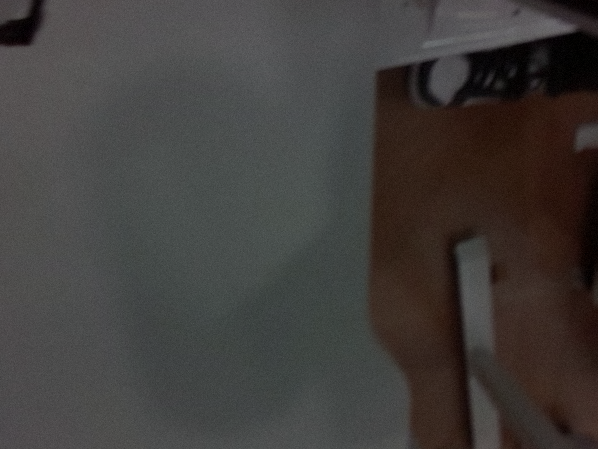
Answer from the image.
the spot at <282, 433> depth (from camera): 371 mm.
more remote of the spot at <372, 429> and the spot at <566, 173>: The spot at <566, 173>.
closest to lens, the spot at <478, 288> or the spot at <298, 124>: The spot at <298, 124>.
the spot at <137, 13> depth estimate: 262 mm.
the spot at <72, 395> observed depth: 324 mm.
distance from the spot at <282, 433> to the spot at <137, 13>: 218 mm.
